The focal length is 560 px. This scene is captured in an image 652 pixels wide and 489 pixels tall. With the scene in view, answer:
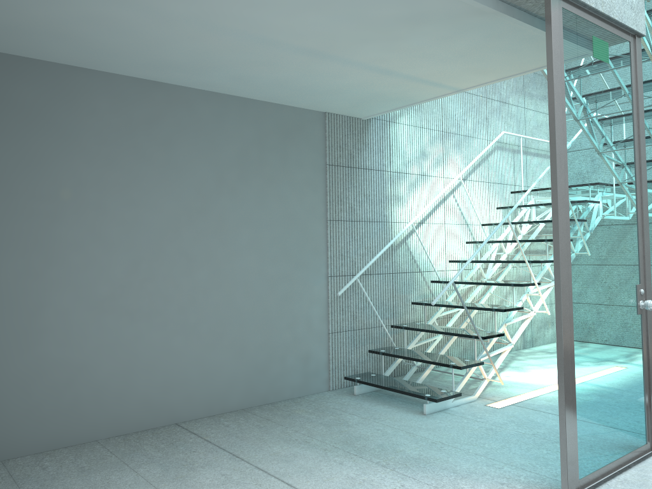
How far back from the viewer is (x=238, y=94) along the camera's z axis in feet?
11.9

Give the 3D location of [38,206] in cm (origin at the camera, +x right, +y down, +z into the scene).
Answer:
(-147, -9, 288)

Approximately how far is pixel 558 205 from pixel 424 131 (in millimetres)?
2616

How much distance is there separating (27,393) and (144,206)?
1124 millimetres

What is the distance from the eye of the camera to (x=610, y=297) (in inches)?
99.7

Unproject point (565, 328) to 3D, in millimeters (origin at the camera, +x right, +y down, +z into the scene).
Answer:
(953, 414, 2249)

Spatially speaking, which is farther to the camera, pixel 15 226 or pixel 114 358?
pixel 114 358

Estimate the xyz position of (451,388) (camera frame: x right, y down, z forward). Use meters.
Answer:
(0.89, 1.16, 4.01)

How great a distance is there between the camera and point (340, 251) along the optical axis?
4.12 metres

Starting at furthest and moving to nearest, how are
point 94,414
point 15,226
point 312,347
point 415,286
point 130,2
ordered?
point 415,286, point 312,347, point 94,414, point 15,226, point 130,2

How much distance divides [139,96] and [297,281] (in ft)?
5.13

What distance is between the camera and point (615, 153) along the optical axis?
2627 millimetres

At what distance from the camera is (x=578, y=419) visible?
2.30m

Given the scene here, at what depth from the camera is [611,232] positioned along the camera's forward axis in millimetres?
2565

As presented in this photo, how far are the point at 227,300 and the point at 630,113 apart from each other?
247 centimetres

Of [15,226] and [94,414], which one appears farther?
[94,414]

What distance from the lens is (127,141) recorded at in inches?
125

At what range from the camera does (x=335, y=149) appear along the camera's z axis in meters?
4.14

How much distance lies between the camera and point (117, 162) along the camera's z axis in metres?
3.15

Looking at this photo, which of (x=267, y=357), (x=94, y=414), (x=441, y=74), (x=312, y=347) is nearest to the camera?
(x=94, y=414)

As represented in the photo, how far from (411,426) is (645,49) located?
2.36 m

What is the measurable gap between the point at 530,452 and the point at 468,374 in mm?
925

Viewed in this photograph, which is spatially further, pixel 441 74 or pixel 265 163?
pixel 265 163
